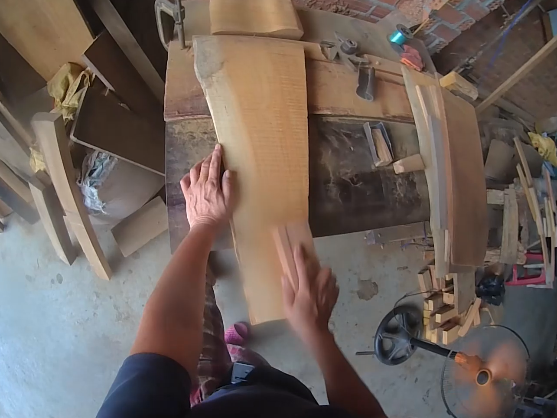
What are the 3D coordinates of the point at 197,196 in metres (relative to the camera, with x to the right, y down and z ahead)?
(-0.144, -0.023, 0.458)

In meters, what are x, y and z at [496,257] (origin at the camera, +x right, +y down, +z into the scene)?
(1.340, 0.288, 1.220)

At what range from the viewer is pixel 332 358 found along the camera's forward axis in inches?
15.10

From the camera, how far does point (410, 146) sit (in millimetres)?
654

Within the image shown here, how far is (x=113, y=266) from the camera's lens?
103.5 cm

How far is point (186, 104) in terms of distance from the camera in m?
0.50

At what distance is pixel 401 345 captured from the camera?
1.29 metres

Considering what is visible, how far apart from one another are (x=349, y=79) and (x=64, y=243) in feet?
3.86

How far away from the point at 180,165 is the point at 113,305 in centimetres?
95.0

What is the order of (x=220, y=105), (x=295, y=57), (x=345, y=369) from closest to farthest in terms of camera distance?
(x=345, y=369), (x=220, y=105), (x=295, y=57)

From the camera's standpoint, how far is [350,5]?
90.6cm

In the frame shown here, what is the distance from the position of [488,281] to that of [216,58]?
7.262 ft

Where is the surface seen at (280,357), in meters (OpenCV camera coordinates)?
(0.003, 0.742, 1.191)

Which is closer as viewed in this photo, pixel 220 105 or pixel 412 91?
pixel 220 105

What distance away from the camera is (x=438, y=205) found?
22.64 inches

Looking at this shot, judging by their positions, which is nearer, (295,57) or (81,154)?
(295,57)

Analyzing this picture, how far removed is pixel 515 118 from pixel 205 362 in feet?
9.83

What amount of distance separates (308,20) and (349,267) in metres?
1.15

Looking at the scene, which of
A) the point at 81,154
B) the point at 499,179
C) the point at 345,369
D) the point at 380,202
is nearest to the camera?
the point at 345,369

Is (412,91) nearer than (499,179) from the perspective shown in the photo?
Yes

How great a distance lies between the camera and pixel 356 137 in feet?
2.01

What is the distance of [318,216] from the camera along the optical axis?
0.56 meters

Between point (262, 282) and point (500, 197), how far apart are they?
5.062ft
